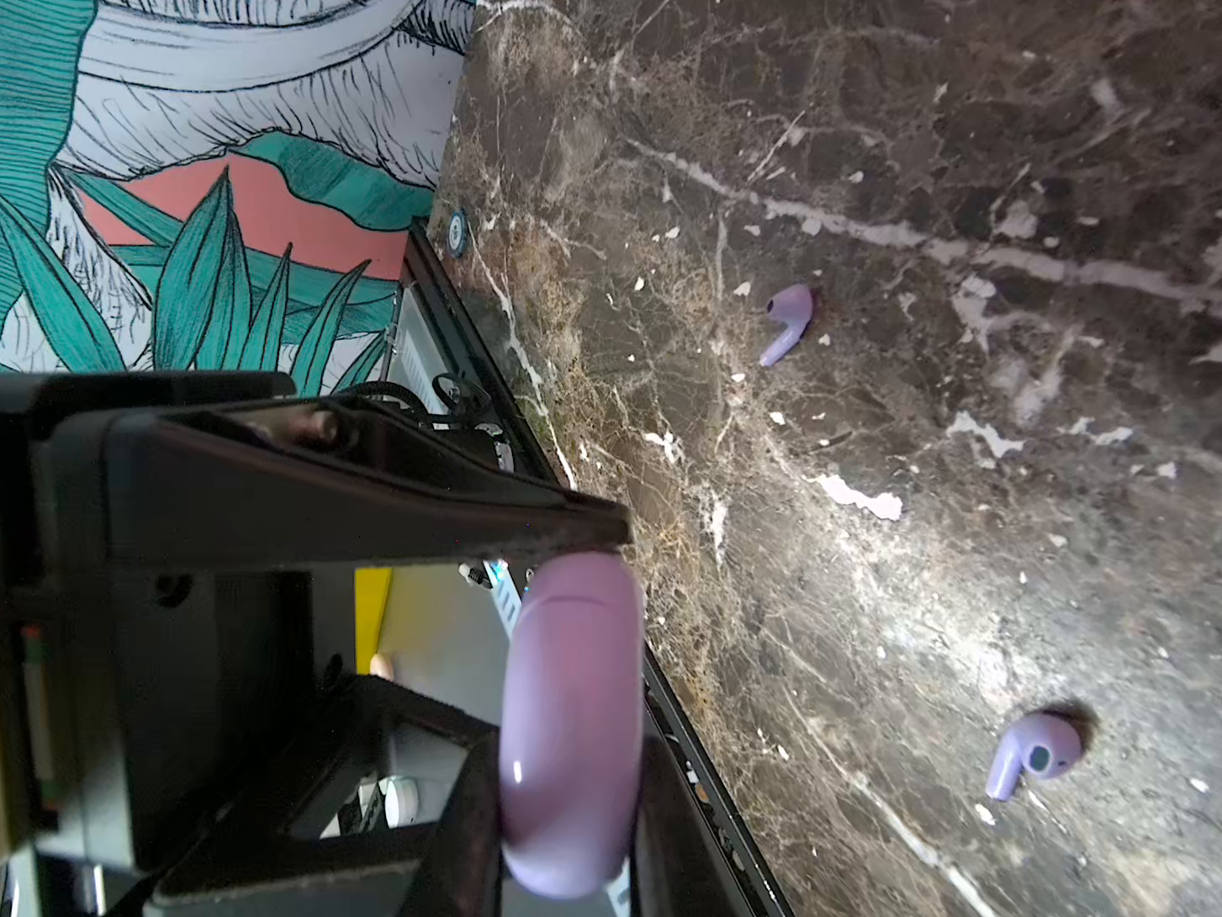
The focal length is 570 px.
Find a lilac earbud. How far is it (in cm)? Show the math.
Location: (1039, 747)
Opposite edges: (991, 768), (1076, 730)
Size in pixels = sqrt((1076 - 991)^2 + (768 - 730)^2) = 93 px
Real size: about 2.5 cm
Depth = focal length * real size / size in pixels = 570 * 2.5 / 93 = 15.3 cm
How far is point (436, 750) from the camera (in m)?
0.137
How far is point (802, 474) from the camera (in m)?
0.224
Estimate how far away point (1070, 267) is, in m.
0.154
